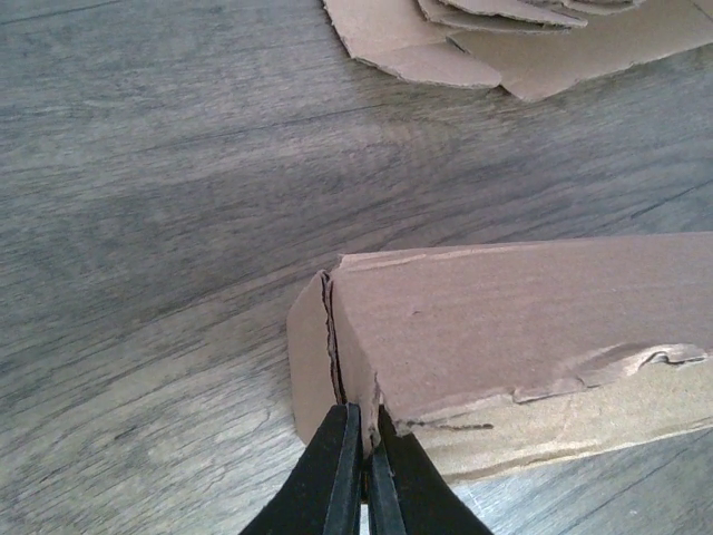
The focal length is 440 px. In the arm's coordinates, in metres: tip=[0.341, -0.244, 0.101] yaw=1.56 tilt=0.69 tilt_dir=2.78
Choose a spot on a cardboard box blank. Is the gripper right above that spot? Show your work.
Cardboard box blank: at (520, 356)
Spot straight below the gripper: (310, 401)
Error right in the picture ≈ 0.028 m
Error up in the picture ≈ 0.015 m
Picture right, in the arm's axes = (cos(yaw), sin(yaw)) = (cos(1.56), sin(1.56)) = (0.011, 1.000)
Picture up, in the arm's axes = (-sin(yaw), cos(yaw)) = (-1.000, 0.011)
Move = error right · picture right + error up · picture up = 0.028 · (0.011, 1.000) + 0.015 · (-1.000, 0.011) = (-0.015, 0.028) m
New position = tip + move = (0.341, -0.244) + (-0.015, 0.028) = (0.326, -0.216) m
Length of the move = √((-0.015)² + 0.028²) = 0.032 m
Lined up (within 0.02 m)? 0.032 ≥ 0.02, so no
